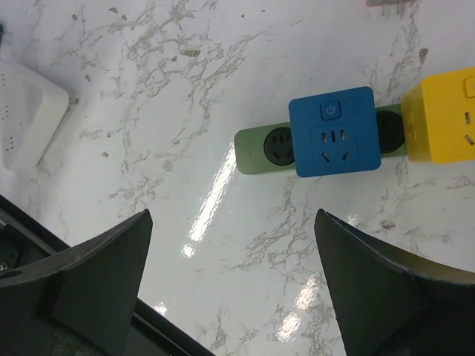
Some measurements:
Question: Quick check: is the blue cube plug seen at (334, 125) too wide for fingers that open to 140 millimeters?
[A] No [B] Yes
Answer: A

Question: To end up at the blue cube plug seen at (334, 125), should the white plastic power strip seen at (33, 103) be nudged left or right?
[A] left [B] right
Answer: B

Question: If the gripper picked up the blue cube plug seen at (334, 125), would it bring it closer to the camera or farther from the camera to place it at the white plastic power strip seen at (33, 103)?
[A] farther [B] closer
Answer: A

